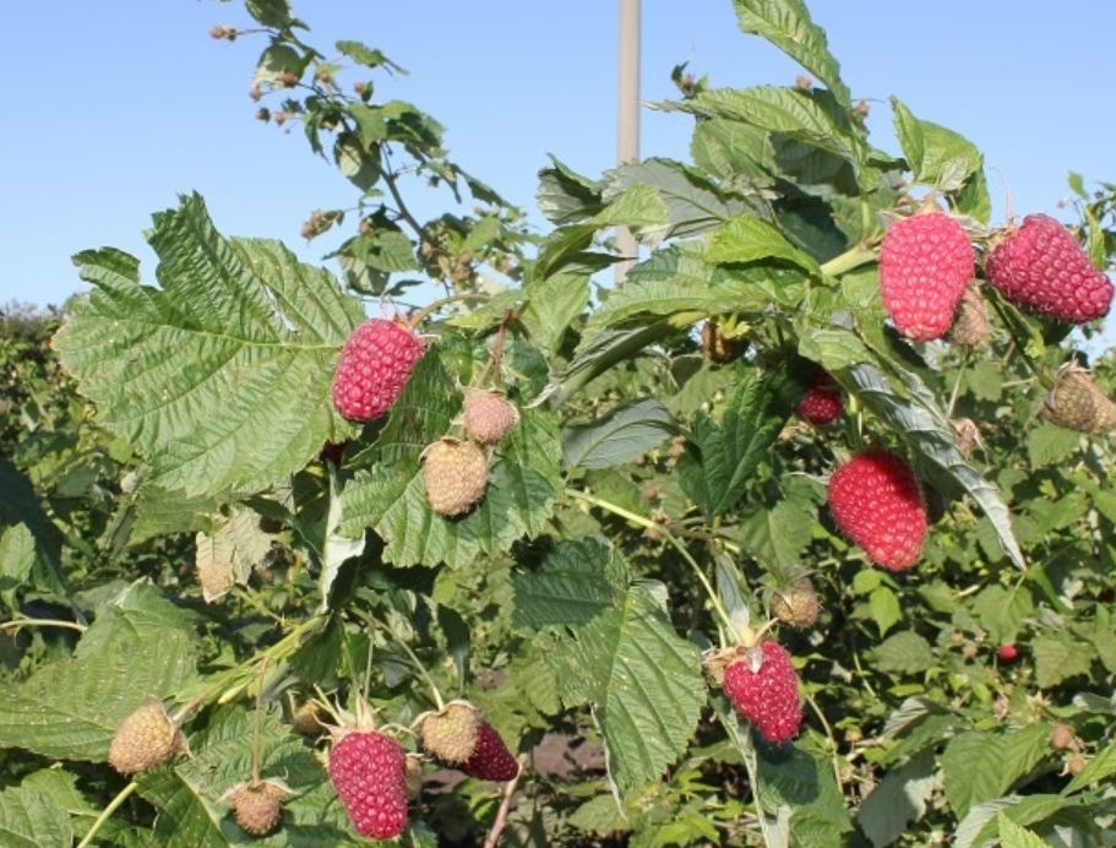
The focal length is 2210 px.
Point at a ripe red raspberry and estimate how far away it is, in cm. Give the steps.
Pixel: (925, 273)
Edge pixels: (916, 341), (932, 212)
Size in the image = √((932 - 916)² + (341 - 212)²) = 130 px
True size ≈ 2.8 cm
Depth = focal length · true size / size in the image = 2210 · 2.8 / 130 = 47.6 cm
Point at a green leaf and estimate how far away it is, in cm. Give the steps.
Pixel: (210, 354)
Edge pixels: (75, 259), (337, 440)
Size in the image = √((337 - 75)² + (440 - 259)²) = 318 px
True size ≈ 7.3 cm
Depth = focal length · true size / size in the image = 2210 · 7.3 / 318 = 50.7 cm
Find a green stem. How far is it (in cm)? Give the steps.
Pixel: (665, 536)
Edge pixels: (566, 489), (735, 628)
Size in the image = √((735 - 566)² + (628 - 489)²) = 219 px
True size ≈ 5.5 cm
Depth = focal length · true size / size in the image = 2210 · 5.5 / 219 = 55.5 cm
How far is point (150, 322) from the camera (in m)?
0.508
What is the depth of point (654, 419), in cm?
54.9
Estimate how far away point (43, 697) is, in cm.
56.7
